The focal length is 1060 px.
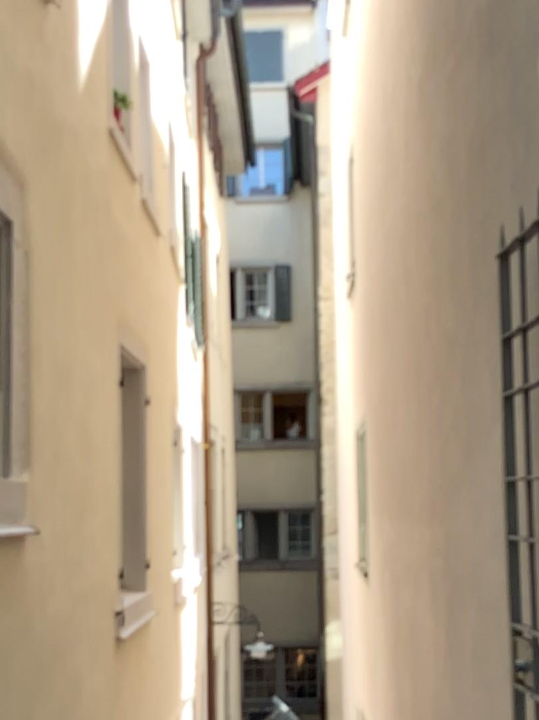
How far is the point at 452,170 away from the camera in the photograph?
3.97 meters

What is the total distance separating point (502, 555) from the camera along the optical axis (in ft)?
10.9

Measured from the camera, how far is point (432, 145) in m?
4.34

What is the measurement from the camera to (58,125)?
182 inches

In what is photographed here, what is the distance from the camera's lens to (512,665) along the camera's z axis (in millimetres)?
2891

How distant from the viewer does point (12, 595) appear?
3727 mm

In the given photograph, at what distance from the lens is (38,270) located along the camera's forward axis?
14.3 ft

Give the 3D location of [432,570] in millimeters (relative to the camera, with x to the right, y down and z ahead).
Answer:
(691, 889, 4409)

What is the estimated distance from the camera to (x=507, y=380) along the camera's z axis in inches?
114

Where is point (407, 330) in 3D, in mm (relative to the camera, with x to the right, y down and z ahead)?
(647, -138, 4940)

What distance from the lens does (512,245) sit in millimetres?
2867

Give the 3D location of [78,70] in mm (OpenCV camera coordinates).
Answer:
(-885, -1335, 4992)
